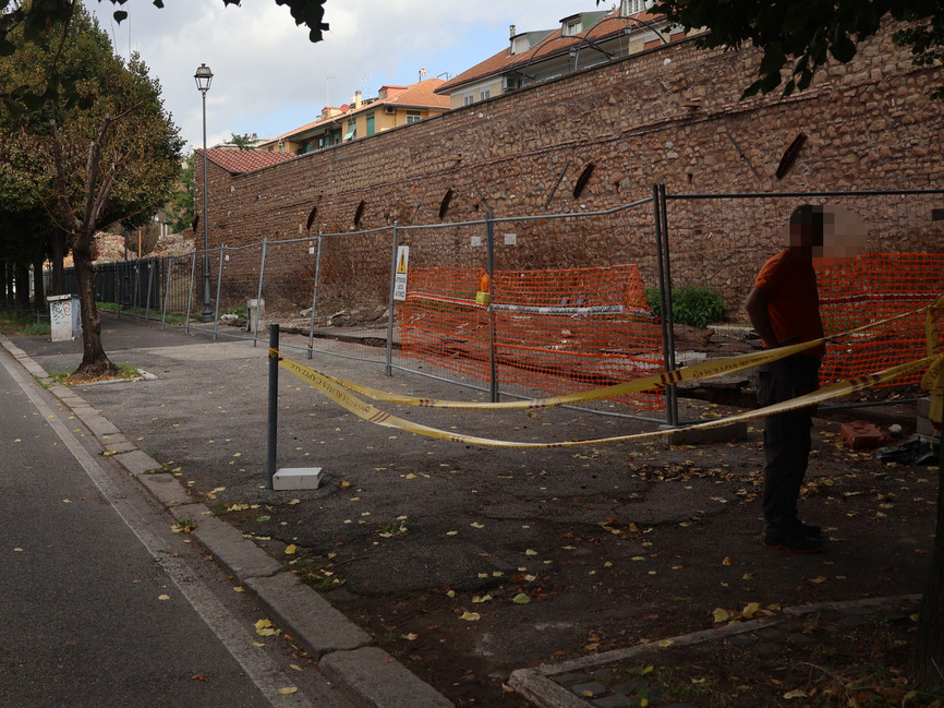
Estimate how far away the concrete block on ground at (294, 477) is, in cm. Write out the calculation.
Endpoints: (272, 479), (322, 478)
Actual size ≈ 36.3 cm
Size in pixels = √((322 - 272)² + (479 - 478)²) = 50 px
Focal length ≈ 940 px
Depth = focal length · actual size / size in pixels = 940 · 36.3 / 50 = 682.4 cm
